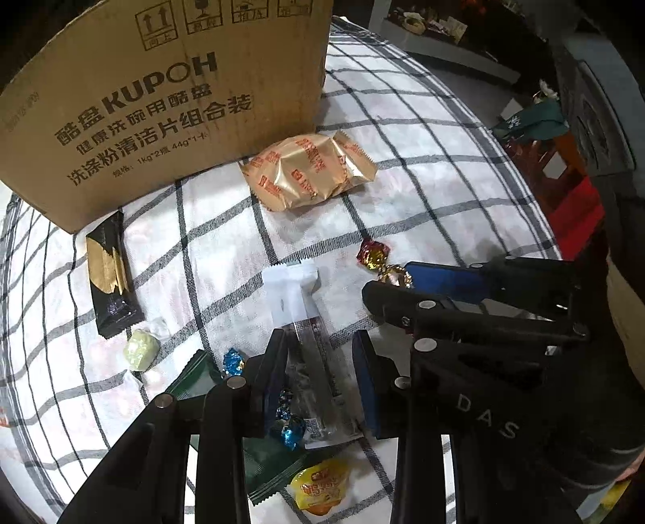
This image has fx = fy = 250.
Depth estimate for pixel (321, 364), please. Depth: 12.0 cm.
camera to pixel (396, 424) distance pls Estimated at 6.1 cm.
what is distance of pixel (313, 384) to the camera Estimated at 11.7 cm.
closer to camera: pixel (420, 312) or pixel (425, 132)? Pixel (420, 312) is in front.
Find the depth of pixel (263, 403). It's about 7.0 cm away.
Give me the depth of pixel (256, 294). I'd say 14.3 cm.
How far is pixel (321, 364) away from pixel (256, 294)? Somewhere around 5.6 cm.
Determine the distance from pixel (425, 132) to pixel (263, 403). Just about 25.5 cm.
